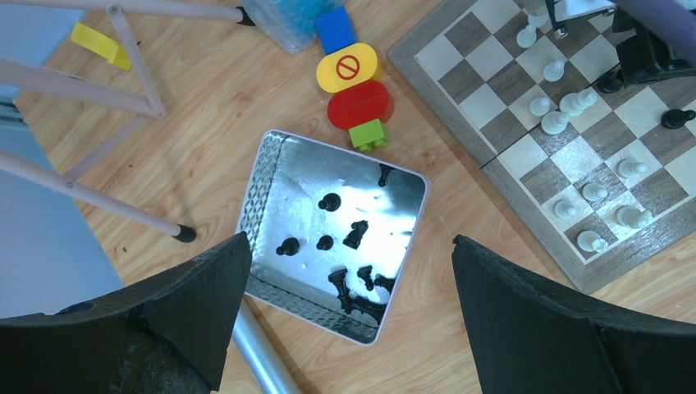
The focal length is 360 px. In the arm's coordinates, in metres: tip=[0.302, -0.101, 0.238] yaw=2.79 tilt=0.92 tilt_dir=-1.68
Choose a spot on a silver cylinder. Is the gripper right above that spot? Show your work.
Silver cylinder: at (274, 377)
Going straight down, the gripper lands at: (415, 217)
Gap right in the image ~ -0.145 m
Gap up in the image ~ -0.178 m
Image right, in the arm's axes = (cos(yaw), sin(yaw)) = (cos(2.79), sin(2.79)) = (-0.939, 0.344)
Image up, in the arm's axes = (-sin(yaw), cos(yaw)) = (-0.344, -0.939)
Move = gap right * image right + gap up * image up = -0.145 * (-0.939, 0.344) + (-0.178) * (-0.344, -0.939) = (0.197, 0.117) m
New position = tip + move = (0.302, -0.101) + (0.197, 0.117) = (0.499, 0.016) m
Distance to move = sqrt(0.197**2 + 0.117**2) = 0.229 m
Lined up (within 0.02 m)? 0.229 >= 0.02, so no
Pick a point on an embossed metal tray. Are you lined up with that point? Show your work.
Embossed metal tray: at (305, 168)
Going straight down, the gripper lands at: (415, 217)
Gap right in the image ~ -0.120 m
Gap up in the image ~ 0.050 m
Image right, in the arm's axes = (cos(yaw), sin(yaw)) = (cos(2.79), sin(2.79)) = (-0.939, 0.344)
Image up, in the arm's axes = (-sin(yaw), cos(yaw)) = (-0.344, -0.939)
Move = gap right * image right + gap up * image up = -0.120 * (-0.939, 0.344) + 0.050 * (-0.344, -0.939) = (0.095, -0.088) m
New position = tip + move = (0.302, -0.101) + (0.095, -0.088) = (0.397, -0.189) m
Distance to move = sqrt(0.095**2 + (-0.088)**2) = 0.129 m
Lined up (within 0.02 m)? 0.129 >= 0.02, so no
